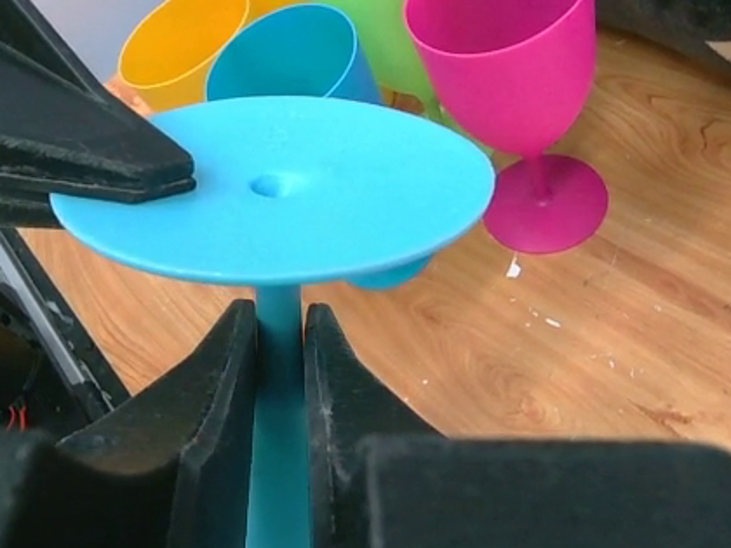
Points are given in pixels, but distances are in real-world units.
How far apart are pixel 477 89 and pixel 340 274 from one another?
0.759ft

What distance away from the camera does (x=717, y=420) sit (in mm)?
339

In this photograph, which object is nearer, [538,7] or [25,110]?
[25,110]

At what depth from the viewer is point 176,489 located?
0.199ft

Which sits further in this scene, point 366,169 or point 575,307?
point 575,307

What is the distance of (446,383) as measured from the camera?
392 mm

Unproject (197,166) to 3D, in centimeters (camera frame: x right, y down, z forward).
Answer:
(-2.9, -1.9, 11.6)

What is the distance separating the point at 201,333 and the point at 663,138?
32.6 cm

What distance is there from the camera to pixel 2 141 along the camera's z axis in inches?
3.98

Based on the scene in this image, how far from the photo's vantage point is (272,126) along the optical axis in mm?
127

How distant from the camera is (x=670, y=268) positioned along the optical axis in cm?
38.4

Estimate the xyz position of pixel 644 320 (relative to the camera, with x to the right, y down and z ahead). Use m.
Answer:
(0.148, 0.024, 0.374)

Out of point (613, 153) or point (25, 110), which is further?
point (613, 153)

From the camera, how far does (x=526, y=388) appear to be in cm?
37.6

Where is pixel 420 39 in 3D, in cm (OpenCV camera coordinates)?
(2.5, -10.9, 31.1)

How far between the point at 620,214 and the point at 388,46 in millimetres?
171

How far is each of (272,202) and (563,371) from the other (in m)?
0.301

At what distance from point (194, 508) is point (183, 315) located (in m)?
0.428

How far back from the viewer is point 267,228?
99 millimetres

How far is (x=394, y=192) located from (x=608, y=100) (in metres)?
0.395

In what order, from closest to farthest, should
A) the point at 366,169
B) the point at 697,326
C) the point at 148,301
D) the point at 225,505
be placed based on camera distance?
the point at 225,505 → the point at 366,169 → the point at 697,326 → the point at 148,301

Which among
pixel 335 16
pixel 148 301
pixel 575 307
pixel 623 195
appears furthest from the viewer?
pixel 148 301

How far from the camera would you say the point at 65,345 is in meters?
0.508
